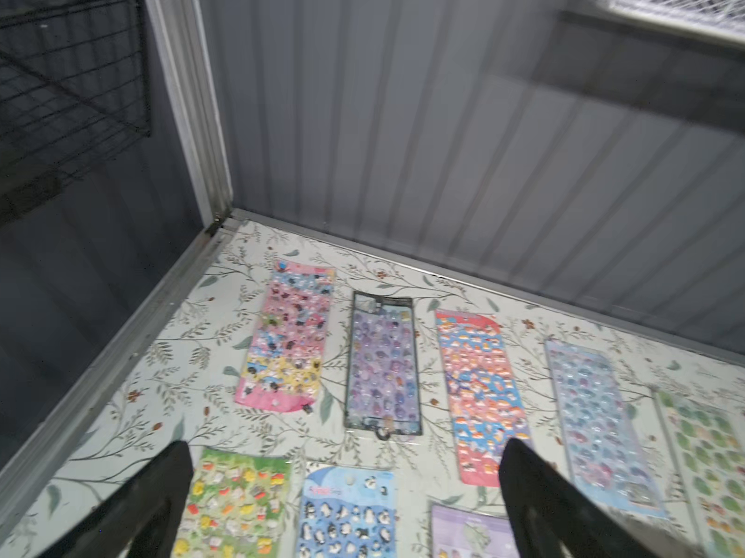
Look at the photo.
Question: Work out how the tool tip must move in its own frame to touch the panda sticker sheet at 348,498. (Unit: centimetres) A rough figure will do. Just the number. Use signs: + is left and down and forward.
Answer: [-1, +25, +13]

